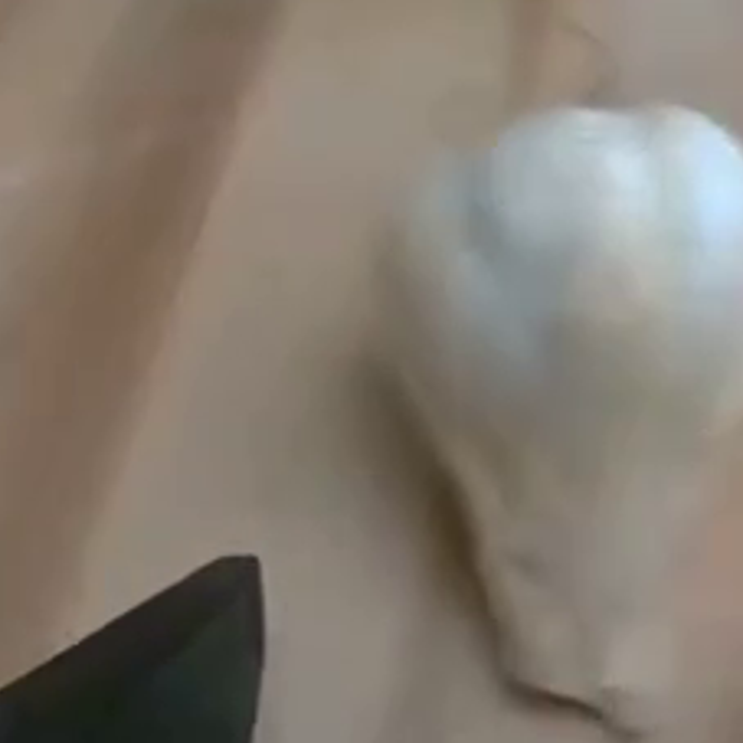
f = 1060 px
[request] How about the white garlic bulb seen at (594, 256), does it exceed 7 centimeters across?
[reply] No.
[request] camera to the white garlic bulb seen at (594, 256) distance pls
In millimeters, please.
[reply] 109
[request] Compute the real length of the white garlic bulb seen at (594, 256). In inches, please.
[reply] 2.3
